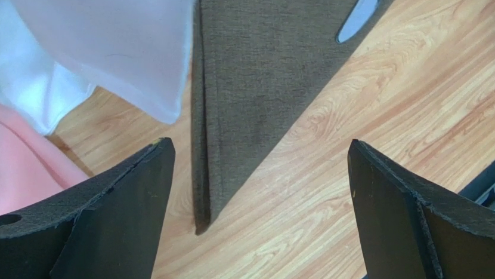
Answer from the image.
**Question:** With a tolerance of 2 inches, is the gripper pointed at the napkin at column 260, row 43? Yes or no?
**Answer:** no

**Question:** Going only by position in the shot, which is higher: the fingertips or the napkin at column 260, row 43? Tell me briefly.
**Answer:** In the shot, the napkin at column 260, row 43 appears higher than the fingertips.

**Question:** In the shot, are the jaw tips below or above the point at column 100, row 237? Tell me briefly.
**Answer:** In the shot, the jaw tips are above the point at column 100, row 237.

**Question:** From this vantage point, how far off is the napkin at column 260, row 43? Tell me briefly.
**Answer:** Close to 14.1 inches.

